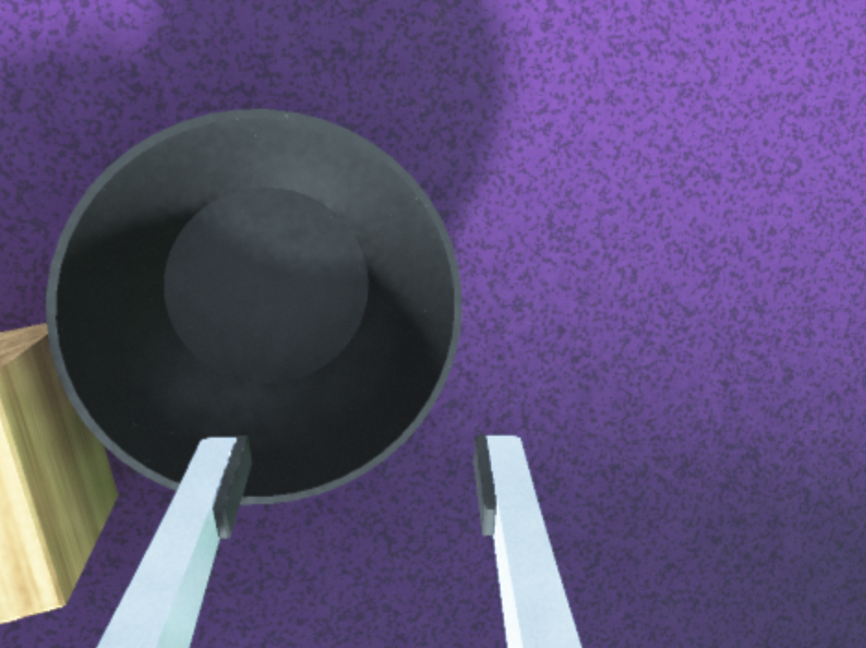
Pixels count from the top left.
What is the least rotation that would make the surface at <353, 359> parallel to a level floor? 50°
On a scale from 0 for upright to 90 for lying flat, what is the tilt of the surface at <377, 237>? 37°
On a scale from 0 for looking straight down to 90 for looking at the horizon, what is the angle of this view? 19°
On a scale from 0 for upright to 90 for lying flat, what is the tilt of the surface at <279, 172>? 38°
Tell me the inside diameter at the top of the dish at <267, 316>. 143 millimeters
